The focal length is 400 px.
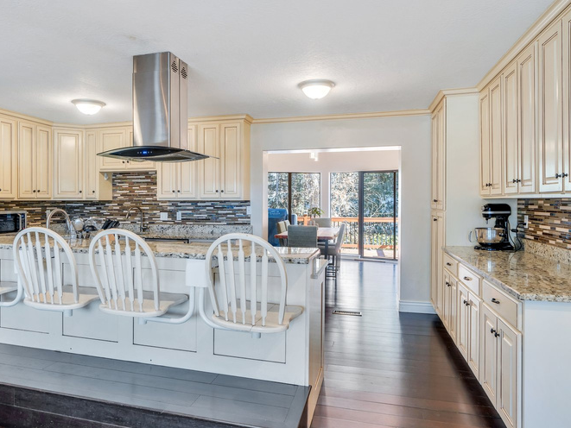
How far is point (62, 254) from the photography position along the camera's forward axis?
9.07 ft

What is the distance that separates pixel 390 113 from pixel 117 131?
3.55m

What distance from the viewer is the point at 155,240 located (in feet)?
16.1

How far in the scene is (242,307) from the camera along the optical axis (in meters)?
1.98

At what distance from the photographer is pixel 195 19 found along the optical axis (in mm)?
2284

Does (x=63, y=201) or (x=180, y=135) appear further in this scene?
(x=63, y=201)

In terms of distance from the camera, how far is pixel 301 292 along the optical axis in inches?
94.5

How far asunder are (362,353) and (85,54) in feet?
10.8

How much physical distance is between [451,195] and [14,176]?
16.2 feet

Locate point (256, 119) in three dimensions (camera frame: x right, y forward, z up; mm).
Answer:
(-395, 5059, 1231)

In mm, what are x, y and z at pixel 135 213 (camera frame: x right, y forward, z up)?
(-2144, 5455, 12)

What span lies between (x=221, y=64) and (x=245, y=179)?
2.08 metres

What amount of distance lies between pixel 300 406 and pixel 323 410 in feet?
1.78

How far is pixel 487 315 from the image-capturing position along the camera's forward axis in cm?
257

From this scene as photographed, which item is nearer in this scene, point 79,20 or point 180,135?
point 79,20

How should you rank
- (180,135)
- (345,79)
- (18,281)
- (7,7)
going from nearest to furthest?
(7,7) → (18,281) → (180,135) → (345,79)

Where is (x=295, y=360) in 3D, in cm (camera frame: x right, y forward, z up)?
(5, 236, -85)

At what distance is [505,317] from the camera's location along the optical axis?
225 centimetres

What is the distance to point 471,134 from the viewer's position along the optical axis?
402 centimetres

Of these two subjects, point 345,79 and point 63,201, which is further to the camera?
point 63,201

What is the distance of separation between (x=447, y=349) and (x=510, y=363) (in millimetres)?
1557

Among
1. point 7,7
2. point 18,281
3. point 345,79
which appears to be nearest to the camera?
point 7,7

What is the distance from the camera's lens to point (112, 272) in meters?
2.13
